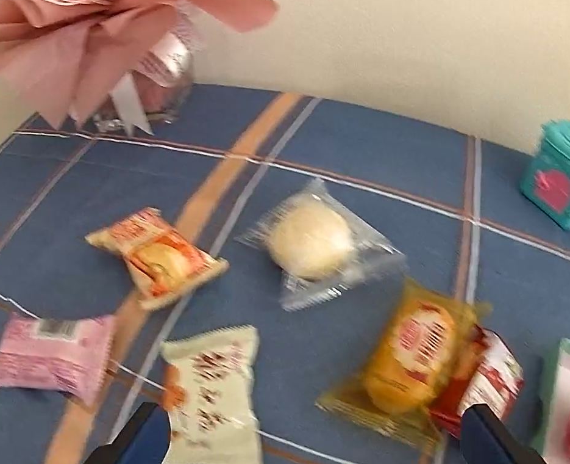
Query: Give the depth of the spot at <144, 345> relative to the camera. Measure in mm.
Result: 240 millimetres
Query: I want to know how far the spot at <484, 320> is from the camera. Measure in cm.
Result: 24.4 centimetres
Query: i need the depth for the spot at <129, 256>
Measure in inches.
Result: 9.7 inches
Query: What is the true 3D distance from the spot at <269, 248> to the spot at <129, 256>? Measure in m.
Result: 0.099 metres
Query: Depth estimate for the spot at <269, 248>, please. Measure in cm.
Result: 26.3 centimetres
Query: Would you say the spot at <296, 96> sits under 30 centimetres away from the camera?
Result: Nope
